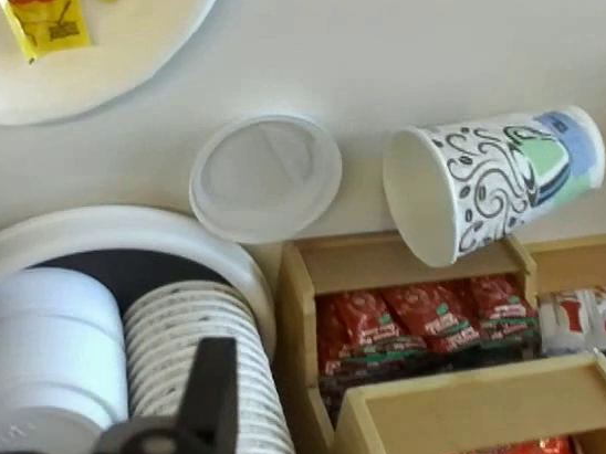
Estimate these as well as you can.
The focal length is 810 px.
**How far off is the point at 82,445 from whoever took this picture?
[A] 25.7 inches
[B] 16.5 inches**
[B]

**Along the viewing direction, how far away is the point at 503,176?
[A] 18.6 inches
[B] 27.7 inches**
[A]

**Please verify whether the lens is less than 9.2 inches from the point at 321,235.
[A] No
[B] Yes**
[A]

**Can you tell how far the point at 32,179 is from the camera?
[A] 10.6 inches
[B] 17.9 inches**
[B]

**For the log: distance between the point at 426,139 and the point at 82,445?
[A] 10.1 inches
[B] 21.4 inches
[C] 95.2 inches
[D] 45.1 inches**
[A]

